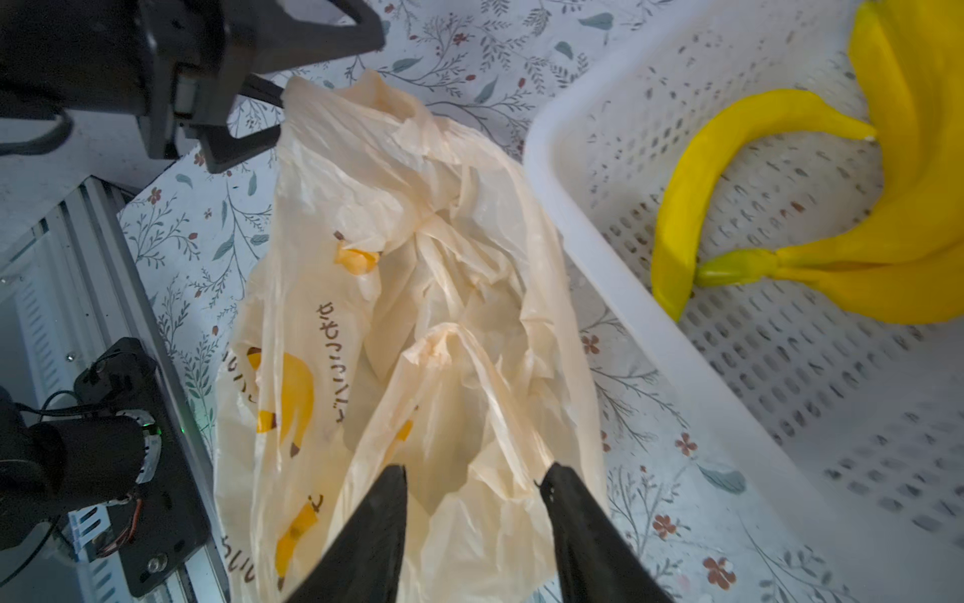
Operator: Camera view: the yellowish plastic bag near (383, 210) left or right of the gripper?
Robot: left
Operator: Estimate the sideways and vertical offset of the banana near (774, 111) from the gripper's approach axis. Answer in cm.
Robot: 19.9 centimetres to the right / 9.0 centimetres up
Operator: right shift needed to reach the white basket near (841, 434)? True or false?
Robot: true
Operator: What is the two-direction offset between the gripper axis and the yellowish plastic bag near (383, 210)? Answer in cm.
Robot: 6.0 centimetres to the left / 3.9 centimetres up
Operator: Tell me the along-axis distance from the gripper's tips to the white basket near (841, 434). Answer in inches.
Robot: 3.6 inches
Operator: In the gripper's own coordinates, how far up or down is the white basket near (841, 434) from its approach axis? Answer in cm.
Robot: 7.8 centimetres down
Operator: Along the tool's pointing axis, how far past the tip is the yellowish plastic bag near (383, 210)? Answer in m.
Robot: 0.142 metres
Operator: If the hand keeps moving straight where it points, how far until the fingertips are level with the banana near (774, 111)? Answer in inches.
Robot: 7.6 inches
